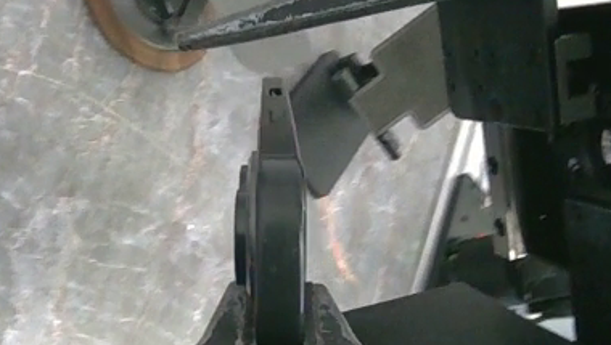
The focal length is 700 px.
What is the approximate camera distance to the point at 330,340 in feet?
0.343

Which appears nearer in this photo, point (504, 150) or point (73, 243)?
point (504, 150)

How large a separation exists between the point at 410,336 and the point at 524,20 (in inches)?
3.55

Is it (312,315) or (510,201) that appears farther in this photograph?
(510,201)

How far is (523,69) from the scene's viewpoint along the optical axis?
178 millimetres

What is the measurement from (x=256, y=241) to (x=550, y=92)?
9.9cm

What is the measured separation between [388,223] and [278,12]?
0.414m

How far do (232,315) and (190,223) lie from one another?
323mm

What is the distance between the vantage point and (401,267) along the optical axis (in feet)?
1.847

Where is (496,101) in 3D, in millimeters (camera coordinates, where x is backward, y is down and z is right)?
(-193, -19, 52)

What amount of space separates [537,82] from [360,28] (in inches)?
16.66

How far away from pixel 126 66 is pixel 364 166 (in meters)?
0.216

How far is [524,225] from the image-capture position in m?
0.211

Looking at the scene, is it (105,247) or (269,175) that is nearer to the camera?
(269,175)

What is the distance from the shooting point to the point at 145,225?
41.1 centimetres

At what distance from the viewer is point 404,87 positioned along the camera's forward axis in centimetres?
48.3

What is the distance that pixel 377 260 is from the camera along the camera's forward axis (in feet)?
1.793

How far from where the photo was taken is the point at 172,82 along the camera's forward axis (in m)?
0.454

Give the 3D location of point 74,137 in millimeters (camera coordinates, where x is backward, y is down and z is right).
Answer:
(-395, -20, -131)

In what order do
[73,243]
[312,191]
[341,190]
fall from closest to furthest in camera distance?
[73,243] → [312,191] → [341,190]

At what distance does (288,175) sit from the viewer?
0.107 m

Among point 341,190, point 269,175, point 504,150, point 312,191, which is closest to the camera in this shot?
point 269,175

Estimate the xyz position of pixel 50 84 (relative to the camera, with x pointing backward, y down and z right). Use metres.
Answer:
(-0.394, -0.049, -0.144)
